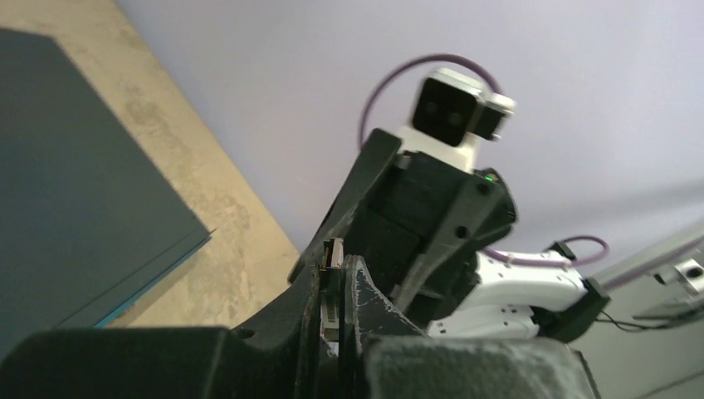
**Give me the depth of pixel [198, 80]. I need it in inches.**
Approx. 27.7 in.

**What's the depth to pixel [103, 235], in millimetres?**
Approx. 321 mm.

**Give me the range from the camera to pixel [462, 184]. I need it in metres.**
Approx. 0.224 m.

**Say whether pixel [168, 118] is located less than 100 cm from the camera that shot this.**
Yes.

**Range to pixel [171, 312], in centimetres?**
Approx. 39.4 cm.

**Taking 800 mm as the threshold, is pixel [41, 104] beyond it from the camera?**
No.

